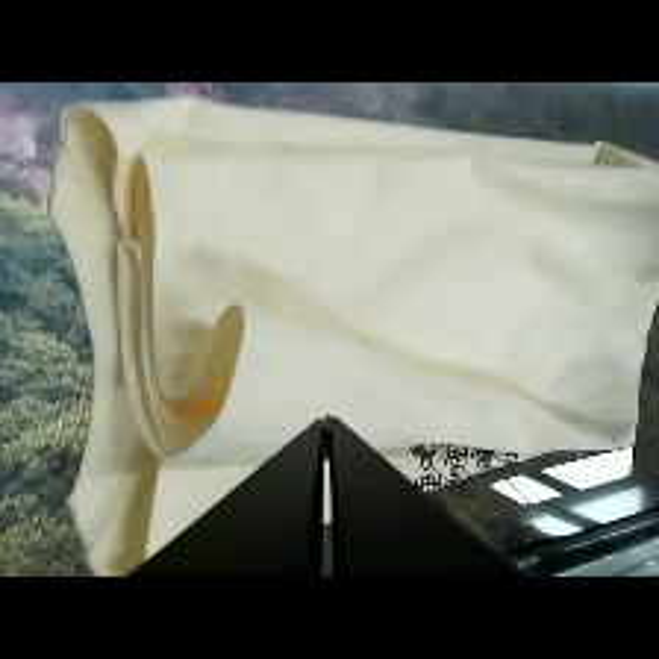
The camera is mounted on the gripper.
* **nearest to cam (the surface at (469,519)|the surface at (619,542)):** the surface at (469,519)
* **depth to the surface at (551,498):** 49 cm
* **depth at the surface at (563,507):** 50 cm
